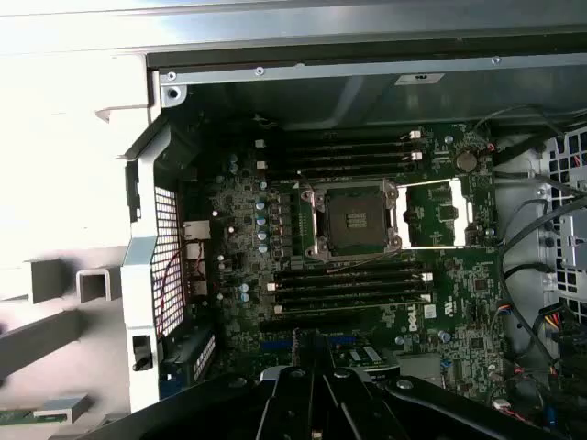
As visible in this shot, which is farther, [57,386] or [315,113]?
[57,386]

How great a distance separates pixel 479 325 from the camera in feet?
1.176

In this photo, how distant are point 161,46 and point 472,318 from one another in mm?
351

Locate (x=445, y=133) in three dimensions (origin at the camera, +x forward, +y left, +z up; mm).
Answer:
(361, -153, 93)

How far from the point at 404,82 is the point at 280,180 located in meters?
0.147

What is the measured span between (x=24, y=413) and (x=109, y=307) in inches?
5.00

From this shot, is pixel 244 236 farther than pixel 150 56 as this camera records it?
Yes

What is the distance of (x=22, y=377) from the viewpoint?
1.183 ft

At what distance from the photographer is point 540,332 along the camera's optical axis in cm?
34.6

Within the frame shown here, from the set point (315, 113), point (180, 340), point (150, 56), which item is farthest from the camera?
point (315, 113)

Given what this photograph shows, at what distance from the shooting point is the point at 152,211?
0.217 m

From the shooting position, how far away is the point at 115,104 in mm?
203

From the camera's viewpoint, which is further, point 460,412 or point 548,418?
point 548,418

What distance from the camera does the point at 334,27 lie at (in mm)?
202

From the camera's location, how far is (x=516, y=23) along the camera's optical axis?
0.677ft

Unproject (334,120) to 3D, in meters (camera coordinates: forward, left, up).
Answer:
(0.337, -0.040, 0.099)

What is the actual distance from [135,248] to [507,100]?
1.023 feet

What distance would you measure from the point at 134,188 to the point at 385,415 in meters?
0.189

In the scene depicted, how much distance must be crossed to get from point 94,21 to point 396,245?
11.47 inches

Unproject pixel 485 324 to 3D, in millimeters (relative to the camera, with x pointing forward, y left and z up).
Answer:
(360, -194, -98)

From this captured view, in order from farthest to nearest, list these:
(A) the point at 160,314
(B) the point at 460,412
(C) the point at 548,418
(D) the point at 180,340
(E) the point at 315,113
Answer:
(C) the point at 548,418
(E) the point at 315,113
(D) the point at 180,340
(A) the point at 160,314
(B) the point at 460,412

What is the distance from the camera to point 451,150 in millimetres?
361

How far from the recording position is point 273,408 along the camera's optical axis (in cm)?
9.0
